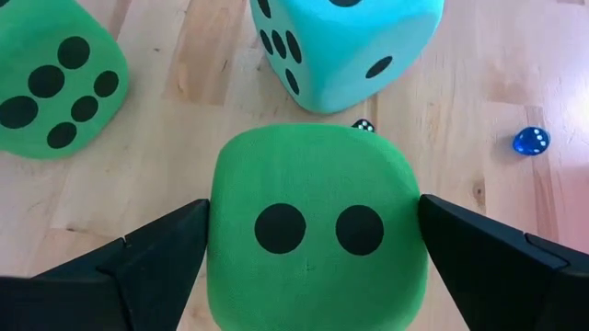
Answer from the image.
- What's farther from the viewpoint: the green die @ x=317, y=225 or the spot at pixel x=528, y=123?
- the spot at pixel x=528, y=123
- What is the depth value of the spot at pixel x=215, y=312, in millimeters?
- approximately 102mm
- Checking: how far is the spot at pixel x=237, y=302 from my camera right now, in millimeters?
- approximately 99mm
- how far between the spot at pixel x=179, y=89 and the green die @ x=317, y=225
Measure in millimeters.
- approximately 151mm
